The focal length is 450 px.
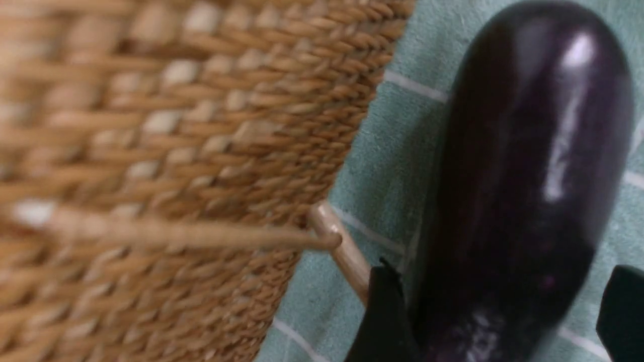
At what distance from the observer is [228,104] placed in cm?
7.6

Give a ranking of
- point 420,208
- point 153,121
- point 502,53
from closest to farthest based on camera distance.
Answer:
point 153,121, point 502,53, point 420,208

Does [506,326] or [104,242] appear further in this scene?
[506,326]

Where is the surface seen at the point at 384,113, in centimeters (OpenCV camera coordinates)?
(2.0, -2.4, 15.0)

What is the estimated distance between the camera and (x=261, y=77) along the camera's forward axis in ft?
0.264

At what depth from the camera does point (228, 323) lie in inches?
4.89

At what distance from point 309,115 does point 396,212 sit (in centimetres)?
5.9

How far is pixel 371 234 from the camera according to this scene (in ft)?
0.499

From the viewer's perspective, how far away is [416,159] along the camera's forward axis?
14.4cm

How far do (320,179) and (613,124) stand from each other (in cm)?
7.0

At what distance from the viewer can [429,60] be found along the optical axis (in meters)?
0.145

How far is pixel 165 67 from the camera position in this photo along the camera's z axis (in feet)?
0.202

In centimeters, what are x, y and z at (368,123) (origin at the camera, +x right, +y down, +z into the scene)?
(1.4, -2.1, 15.3)

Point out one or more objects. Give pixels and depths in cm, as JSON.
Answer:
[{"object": "eggplant", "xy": [528, 151], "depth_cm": 9.3}]

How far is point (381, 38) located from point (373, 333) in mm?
72

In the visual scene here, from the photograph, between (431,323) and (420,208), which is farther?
(420,208)

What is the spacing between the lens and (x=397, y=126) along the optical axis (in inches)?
5.84
